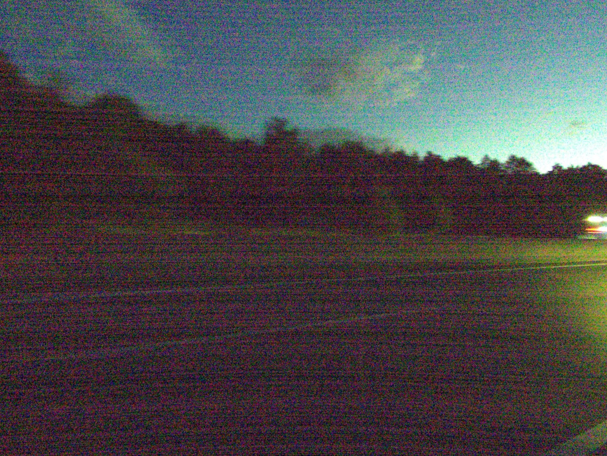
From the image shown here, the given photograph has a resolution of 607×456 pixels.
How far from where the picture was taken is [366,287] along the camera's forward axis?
9110 mm

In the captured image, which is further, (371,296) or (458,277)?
(458,277)

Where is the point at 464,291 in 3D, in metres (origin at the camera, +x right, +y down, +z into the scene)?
(3.92, 1.48, 9.06)

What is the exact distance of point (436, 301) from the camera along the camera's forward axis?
7553 mm

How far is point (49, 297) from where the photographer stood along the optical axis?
7297 millimetres

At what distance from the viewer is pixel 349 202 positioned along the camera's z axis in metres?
66.5

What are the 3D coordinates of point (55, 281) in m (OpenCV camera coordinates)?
(-5.35, 1.11, 8.10)

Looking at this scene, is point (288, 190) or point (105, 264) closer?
point (105, 264)

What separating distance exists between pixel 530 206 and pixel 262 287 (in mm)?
78711

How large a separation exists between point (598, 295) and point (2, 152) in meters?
34.9

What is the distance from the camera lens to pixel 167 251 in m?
9.40

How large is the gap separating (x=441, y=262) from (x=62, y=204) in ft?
84.5

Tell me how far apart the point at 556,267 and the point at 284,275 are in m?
11.7

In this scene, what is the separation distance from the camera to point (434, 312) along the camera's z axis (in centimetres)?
665

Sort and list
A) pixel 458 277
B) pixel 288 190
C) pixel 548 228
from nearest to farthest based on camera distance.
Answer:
pixel 458 277 → pixel 288 190 → pixel 548 228

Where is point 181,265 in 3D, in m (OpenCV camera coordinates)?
(-3.09, 0.91, 9.52)

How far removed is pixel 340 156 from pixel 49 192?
56.4 metres

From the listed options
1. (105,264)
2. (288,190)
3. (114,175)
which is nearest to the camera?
(105,264)

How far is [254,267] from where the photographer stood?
10485mm

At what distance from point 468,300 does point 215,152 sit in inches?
2006

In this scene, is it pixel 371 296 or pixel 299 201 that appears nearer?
pixel 371 296

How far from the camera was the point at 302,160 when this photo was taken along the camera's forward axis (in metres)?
58.5

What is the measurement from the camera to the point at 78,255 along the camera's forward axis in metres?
8.45
